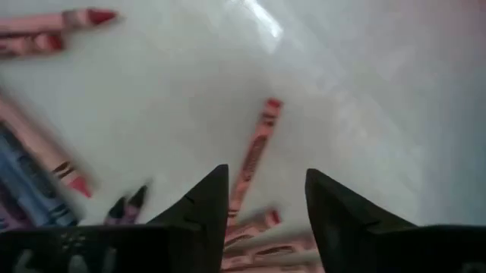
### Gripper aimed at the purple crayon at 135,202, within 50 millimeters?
No.

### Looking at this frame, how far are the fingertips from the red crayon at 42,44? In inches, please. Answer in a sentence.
From the fingertips, the distance to the red crayon at 42,44 comes to 5.3 inches.

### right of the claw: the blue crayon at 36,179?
No.

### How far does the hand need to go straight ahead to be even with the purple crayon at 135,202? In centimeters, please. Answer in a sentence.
Along where the gripper points, the separation between its tips and the purple crayon at 135,202 is 3.6 centimeters.

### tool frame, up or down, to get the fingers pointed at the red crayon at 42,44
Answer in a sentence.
In gripper coordinates, the vertical direction toward the red crayon at 42,44 is up.

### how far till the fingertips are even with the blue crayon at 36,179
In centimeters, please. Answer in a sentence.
The along-axis distance from the fingertips to the blue crayon at 36,179 works out to 2.7 centimeters.

